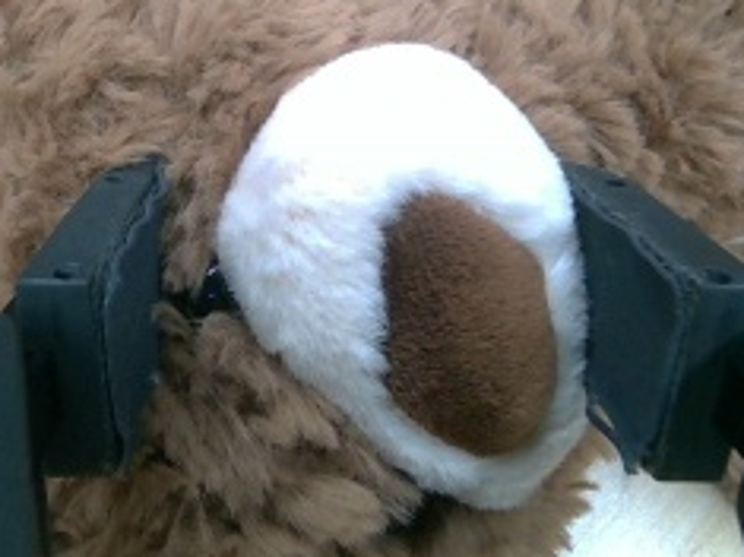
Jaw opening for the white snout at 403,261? around 4.7cm
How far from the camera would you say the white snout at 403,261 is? around 6.7cm
